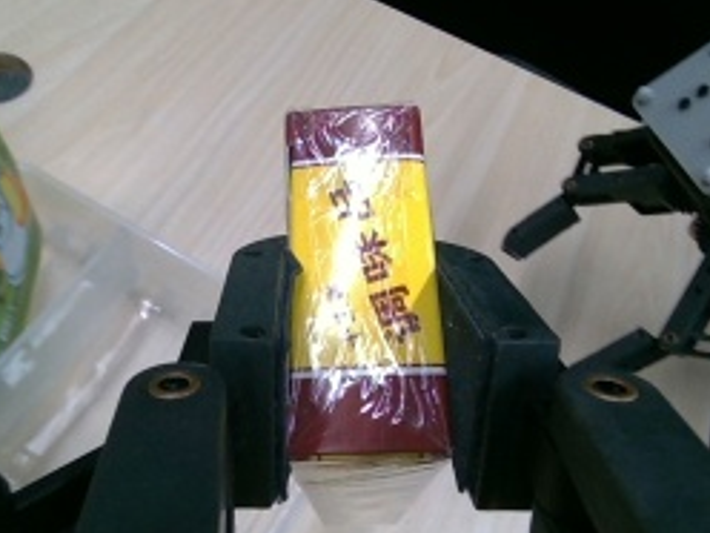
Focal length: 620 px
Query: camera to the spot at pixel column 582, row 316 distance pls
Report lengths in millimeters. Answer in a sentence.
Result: The estimated depth of the spot at pixel column 582, row 316 from the camera is 412mm.
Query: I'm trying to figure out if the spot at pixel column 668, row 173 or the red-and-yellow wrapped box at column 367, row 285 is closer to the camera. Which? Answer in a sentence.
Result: Of the spot at pixel column 668, row 173 and the red-and-yellow wrapped box at column 367, row 285, the shallower in depth is the red-and-yellow wrapped box at column 367, row 285.
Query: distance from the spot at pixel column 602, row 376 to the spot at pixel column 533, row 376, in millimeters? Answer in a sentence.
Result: Measured point to point, the spot at pixel column 602, row 376 and the spot at pixel column 533, row 376 are 8mm apart.
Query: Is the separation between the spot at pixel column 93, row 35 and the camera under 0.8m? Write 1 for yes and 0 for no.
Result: 1
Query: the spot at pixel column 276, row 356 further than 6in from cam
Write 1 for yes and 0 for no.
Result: 0
